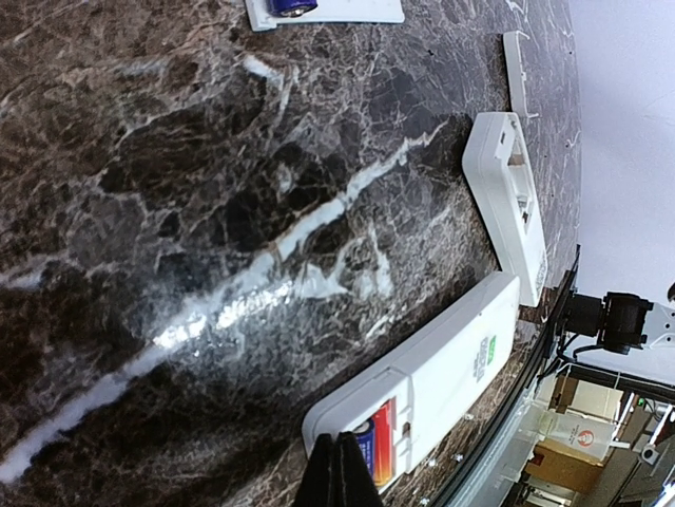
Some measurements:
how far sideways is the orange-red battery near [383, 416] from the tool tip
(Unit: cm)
1.5 centimetres right.
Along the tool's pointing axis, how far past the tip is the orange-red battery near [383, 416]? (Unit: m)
0.013 metres.
